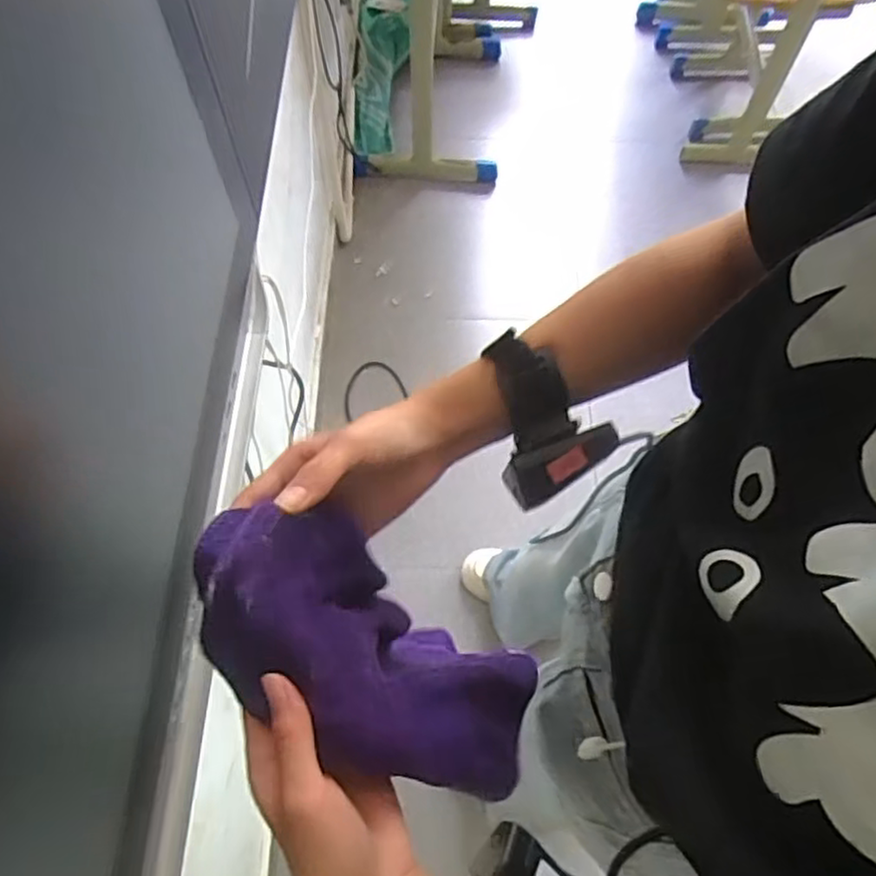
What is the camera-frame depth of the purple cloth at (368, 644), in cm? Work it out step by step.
Opposite edges: (199, 539), (516, 784)
True size across the line of sight ≈ 22.1 cm
Size in the image = sqrt((516 - 199)^2 + (784 - 539)^2) = 401 px
Focal length ≈ 690 px
Distance from the camera = focal length * true size / size in the image = 690 * 22.1 / 401 = 38.0 cm
